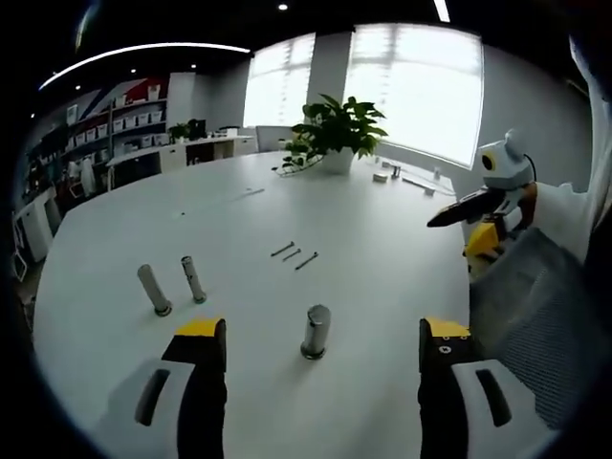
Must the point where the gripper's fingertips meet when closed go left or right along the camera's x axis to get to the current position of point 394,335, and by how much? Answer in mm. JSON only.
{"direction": "right", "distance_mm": 85}

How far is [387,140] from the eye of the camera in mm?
2260

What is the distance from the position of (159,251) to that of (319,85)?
3071 millimetres

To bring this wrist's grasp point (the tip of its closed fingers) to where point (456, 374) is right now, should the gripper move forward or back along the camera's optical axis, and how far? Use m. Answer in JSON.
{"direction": "back", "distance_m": 0.066}

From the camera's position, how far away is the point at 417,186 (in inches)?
35.76

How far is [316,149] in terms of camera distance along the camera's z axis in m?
0.78

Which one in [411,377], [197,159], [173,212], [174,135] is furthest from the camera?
[197,159]

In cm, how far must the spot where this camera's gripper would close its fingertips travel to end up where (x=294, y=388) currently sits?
9.1

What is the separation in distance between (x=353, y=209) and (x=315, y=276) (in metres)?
0.28

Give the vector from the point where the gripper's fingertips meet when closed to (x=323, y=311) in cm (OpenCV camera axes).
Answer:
(0.0, 0.4, 3.9)

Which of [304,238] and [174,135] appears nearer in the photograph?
[304,238]

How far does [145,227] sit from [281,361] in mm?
413

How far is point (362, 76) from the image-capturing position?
2050 millimetres

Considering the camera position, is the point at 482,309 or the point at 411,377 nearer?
the point at 411,377

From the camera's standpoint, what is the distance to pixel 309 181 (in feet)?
2.34

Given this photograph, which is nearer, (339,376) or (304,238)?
(339,376)

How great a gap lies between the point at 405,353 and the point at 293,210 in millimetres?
382

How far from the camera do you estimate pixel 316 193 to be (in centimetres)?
60.1

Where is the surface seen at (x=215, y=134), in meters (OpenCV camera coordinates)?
(-1.923, -1.835, 3.074)

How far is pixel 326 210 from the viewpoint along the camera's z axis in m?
0.49

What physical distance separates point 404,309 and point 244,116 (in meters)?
4.66

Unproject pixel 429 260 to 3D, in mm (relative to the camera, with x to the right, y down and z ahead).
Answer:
(215, 53, 348)

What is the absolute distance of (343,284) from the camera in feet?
0.91

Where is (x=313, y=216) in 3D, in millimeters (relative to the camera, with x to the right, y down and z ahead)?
(-13, -37, 458)

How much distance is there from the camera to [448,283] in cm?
29.2

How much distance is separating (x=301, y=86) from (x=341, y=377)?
3604 mm

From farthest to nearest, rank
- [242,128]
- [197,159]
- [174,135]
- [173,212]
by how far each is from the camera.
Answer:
[242,128] > [197,159] > [174,135] > [173,212]
